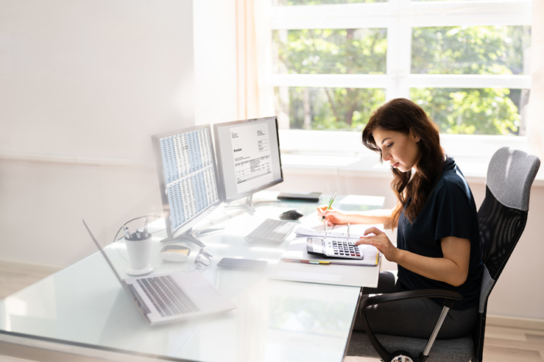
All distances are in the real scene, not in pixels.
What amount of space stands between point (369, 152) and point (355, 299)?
1636 mm

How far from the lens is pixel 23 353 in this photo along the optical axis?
32cm

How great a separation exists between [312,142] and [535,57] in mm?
1217

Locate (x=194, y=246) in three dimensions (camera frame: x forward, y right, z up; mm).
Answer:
(1408, -249, -211)

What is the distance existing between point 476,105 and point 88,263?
2.43 metres

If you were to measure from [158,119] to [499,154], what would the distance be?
1368mm

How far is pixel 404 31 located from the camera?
8.03 feet

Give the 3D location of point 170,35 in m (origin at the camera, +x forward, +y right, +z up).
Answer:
(0.35, -0.08, 0.12)

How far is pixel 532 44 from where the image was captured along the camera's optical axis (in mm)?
2107

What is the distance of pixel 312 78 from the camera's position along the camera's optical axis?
2619mm

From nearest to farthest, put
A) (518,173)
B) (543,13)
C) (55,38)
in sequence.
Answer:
(55,38) → (518,173) → (543,13)

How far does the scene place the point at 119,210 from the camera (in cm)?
36

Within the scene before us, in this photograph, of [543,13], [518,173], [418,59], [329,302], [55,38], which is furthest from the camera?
[418,59]

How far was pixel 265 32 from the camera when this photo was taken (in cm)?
247

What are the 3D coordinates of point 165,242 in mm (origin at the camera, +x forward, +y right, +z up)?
(1194, -289, -166)

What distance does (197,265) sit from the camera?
123 centimetres

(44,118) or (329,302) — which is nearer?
(44,118)

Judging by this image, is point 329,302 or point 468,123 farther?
point 468,123

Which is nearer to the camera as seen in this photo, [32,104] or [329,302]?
[32,104]

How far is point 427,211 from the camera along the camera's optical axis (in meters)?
1.27

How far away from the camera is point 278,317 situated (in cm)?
91

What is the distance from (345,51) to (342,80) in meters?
0.17

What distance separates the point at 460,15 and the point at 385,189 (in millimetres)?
1014
